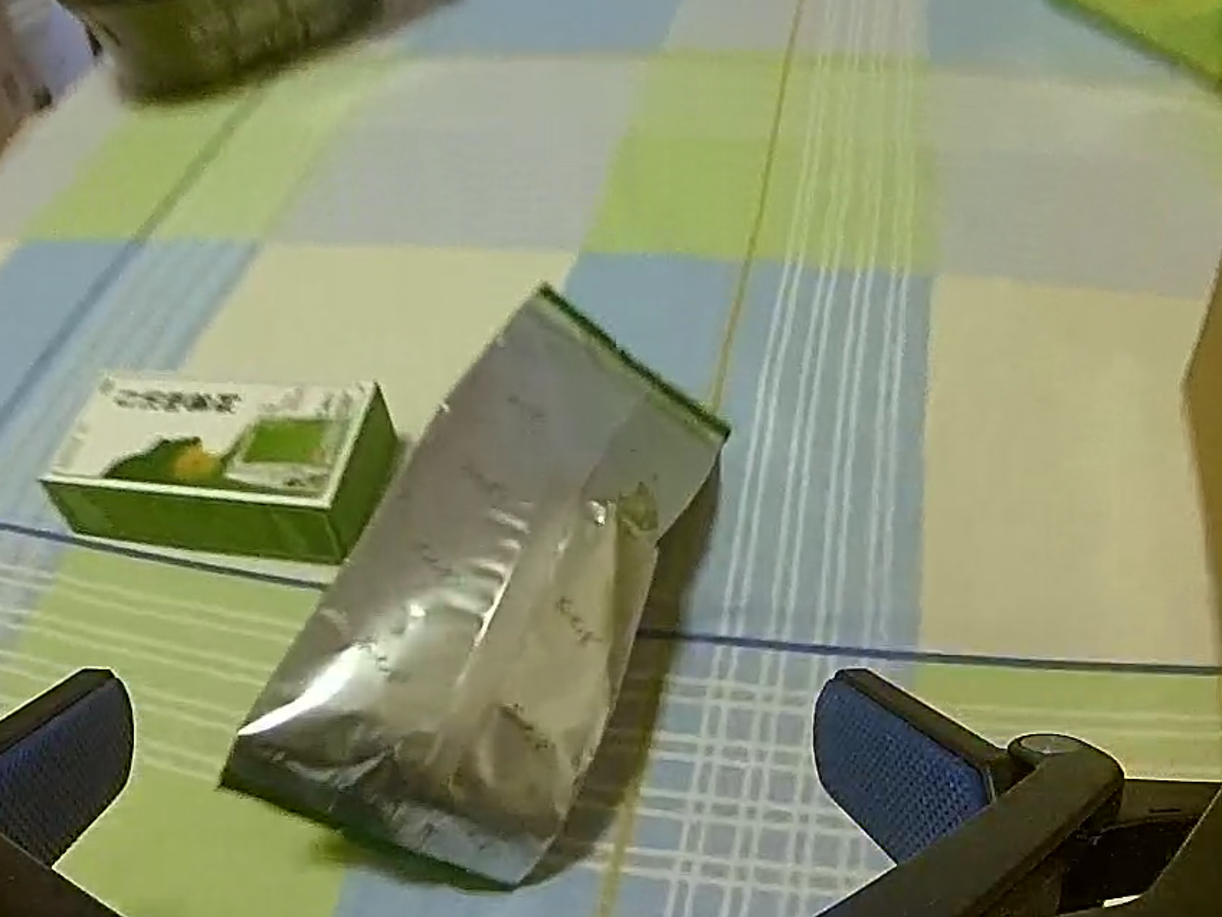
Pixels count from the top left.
In this shot, the vertical image direction of the silver foil pouch seen at (438, 706) with respect to the cardboard box seen at (215, 465) is down.
Relative to the silver foil pouch seen at (438, 706), the cardboard box seen at (215, 465) is on the left in the image.
